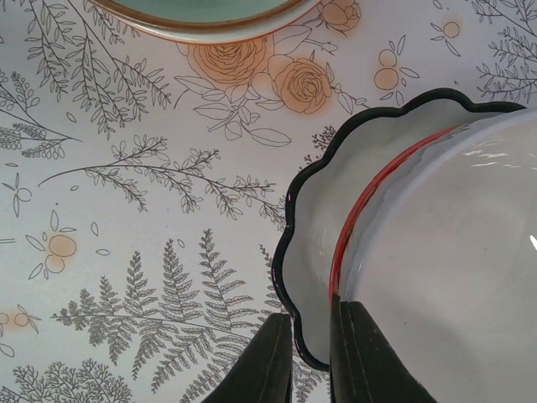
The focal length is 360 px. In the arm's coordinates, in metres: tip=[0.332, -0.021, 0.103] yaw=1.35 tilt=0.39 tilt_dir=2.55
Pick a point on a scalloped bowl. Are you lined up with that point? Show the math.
Scalloped bowl: pixel (315, 218)
Where the gripper would land: (292, 277)
Offset right in the picture ~ 0.011 m
Offset up in the picture ~ 0.023 m
Picture right, in the arm's axes = (cos(yaw), sin(yaw)) = (cos(1.35), sin(1.35)) = (0.219, 0.976)
Picture up, in the arm's axes = (-sin(yaw), cos(yaw)) = (-0.976, 0.219)
Move = offset right * picture right + offset up * picture up = 0.011 * (0.219, 0.976) + 0.023 * (-0.976, 0.219) = (-0.020, 0.016) m
New position = tip + move = (0.332, -0.021) + (-0.020, 0.016) = (0.312, -0.005) m
Length of the move = sqrt((-0.020)**2 + 0.016**2) = 0.026 m
Lined up (within 0.02 m)? 0.026 >= 0.02, so no
